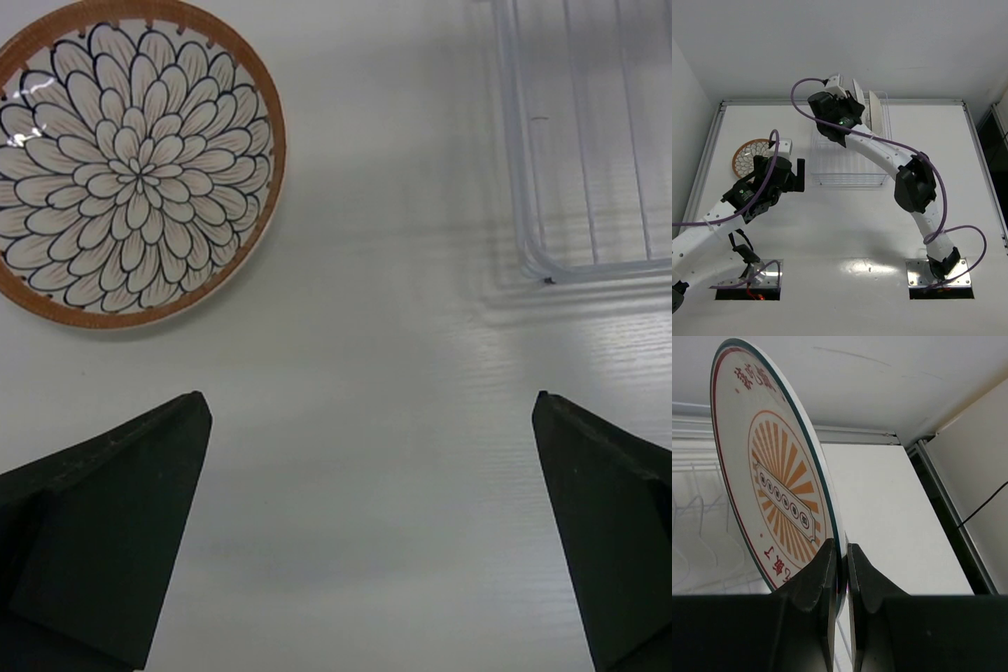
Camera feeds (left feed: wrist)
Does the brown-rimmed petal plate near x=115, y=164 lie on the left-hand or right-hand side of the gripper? left
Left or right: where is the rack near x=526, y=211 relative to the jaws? right
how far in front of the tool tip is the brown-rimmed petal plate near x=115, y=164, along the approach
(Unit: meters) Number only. 0.225
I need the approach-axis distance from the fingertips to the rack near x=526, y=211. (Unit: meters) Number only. 0.194
